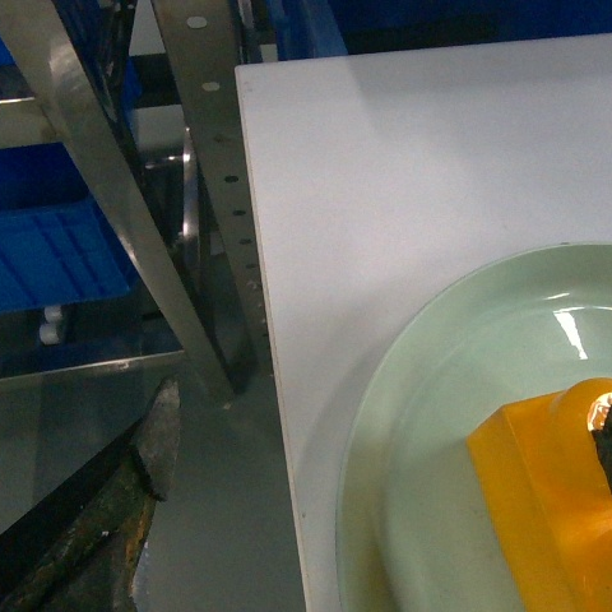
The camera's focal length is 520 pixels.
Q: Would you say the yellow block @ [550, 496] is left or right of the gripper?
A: right
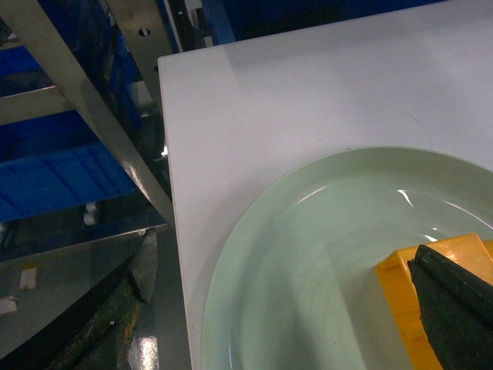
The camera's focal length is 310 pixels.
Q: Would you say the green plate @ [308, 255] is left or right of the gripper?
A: right
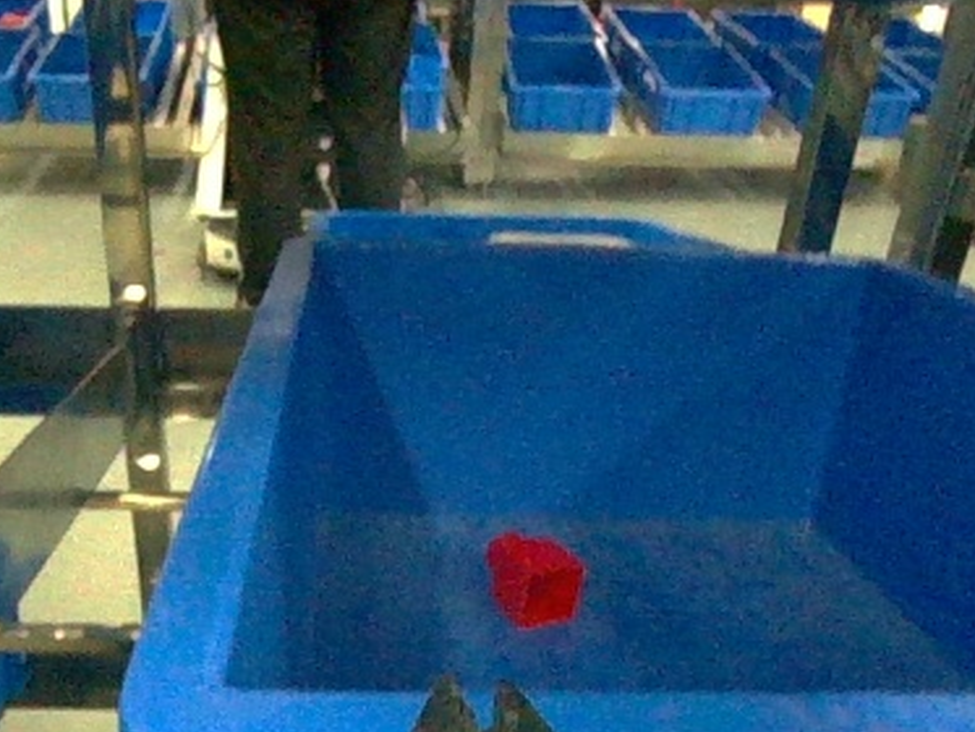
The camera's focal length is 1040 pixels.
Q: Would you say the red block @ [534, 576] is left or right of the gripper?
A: right
